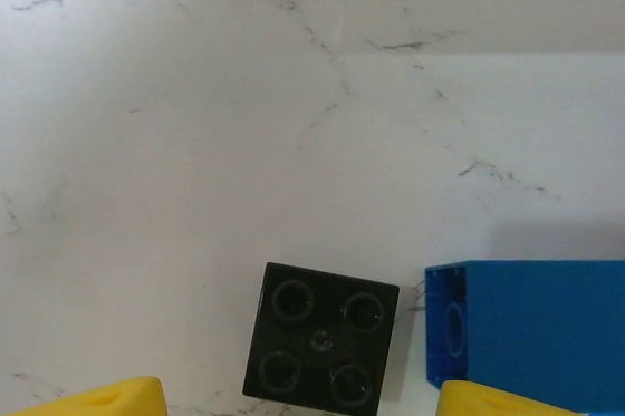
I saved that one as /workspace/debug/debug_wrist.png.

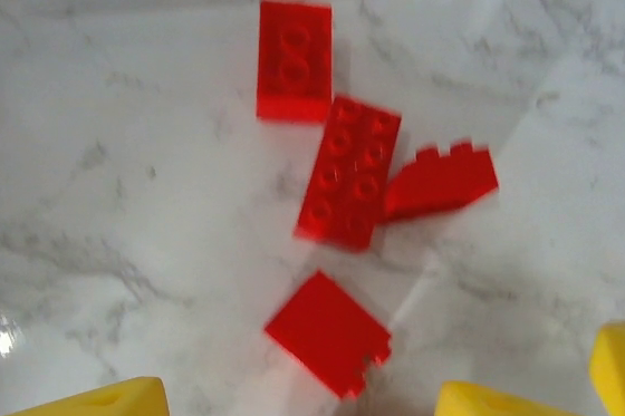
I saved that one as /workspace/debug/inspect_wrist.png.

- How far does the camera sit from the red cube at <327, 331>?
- Approximately 16.1 cm.
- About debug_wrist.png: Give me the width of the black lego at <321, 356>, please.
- Approximately 3.2 cm.
